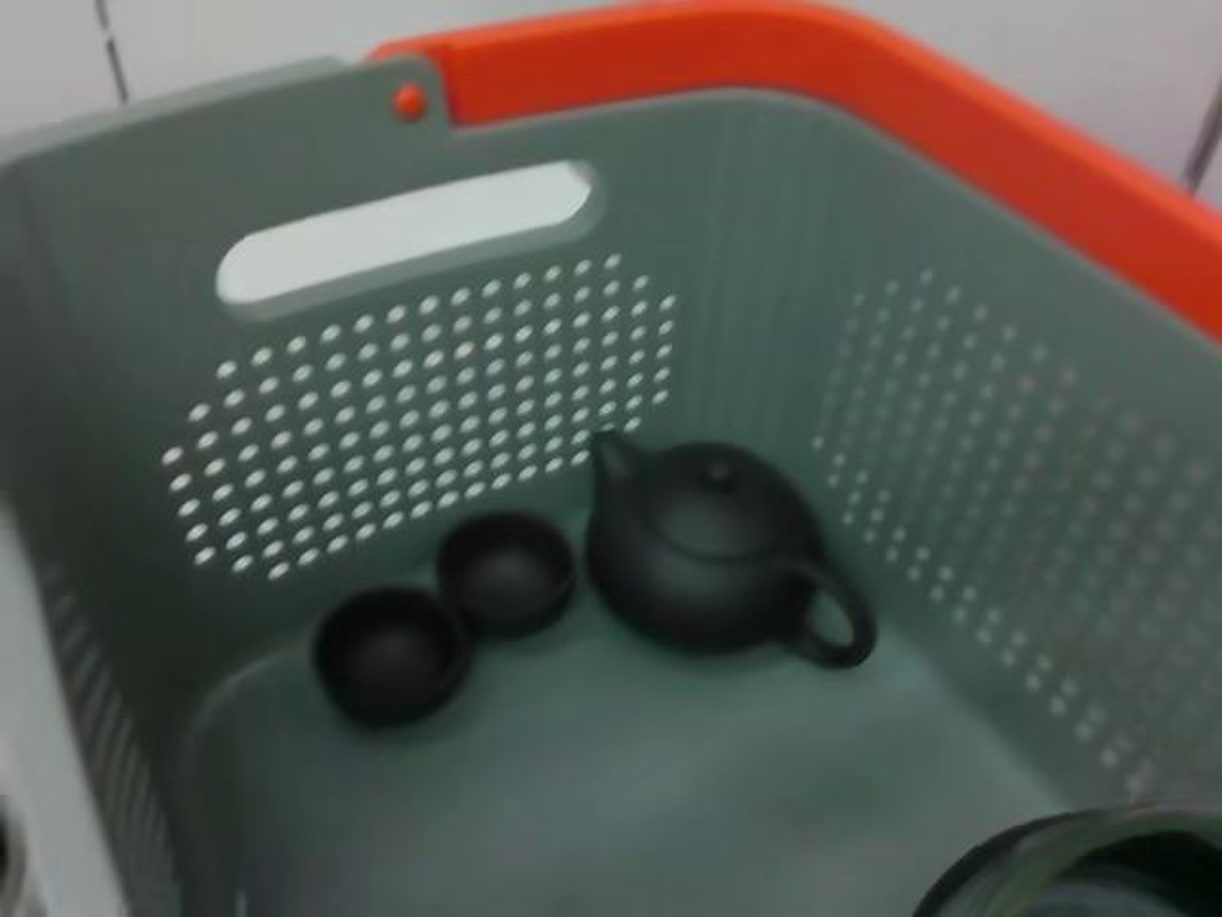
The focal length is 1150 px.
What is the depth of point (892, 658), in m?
0.411
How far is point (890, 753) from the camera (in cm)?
38.4
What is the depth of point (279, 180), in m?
0.290
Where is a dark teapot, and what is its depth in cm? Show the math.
Location: (701, 543)
Edges: (722, 650), (743, 451)
Size in pixels = sqrt((743 - 722)^2 + (650 - 451)^2) = 200 px
Physical size: about 7.2 cm
Distance = focal length * physical size / size in pixels = 1150 * 7.2 / 200 = 41.4 cm
